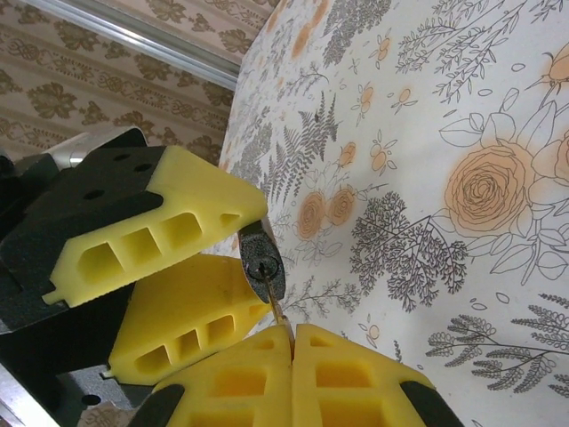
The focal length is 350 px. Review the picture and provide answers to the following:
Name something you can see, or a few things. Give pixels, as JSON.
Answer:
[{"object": "key", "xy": [275, 310]}]

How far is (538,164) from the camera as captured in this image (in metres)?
0.13

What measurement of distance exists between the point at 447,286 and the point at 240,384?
0.11 m

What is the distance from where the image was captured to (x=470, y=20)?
0.18 metres

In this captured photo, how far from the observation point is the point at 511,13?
0.16m

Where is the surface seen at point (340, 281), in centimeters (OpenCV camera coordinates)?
(3.4, 4.4, 22.2)

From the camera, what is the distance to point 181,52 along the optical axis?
0.69 m

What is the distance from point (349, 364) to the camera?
0.236ft

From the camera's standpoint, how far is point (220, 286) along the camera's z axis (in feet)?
0.42

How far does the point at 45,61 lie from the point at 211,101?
0.29m

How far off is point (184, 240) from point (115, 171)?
31 mm

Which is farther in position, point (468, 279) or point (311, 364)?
point (468, 279)

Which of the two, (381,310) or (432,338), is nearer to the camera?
(432,338)

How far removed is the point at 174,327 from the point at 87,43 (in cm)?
71.1

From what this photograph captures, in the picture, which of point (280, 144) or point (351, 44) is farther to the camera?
point (280, 144)

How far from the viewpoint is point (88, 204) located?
0.09m

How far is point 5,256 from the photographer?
0.269 ft

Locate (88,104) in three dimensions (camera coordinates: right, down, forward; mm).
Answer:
(-359, -196, 620)
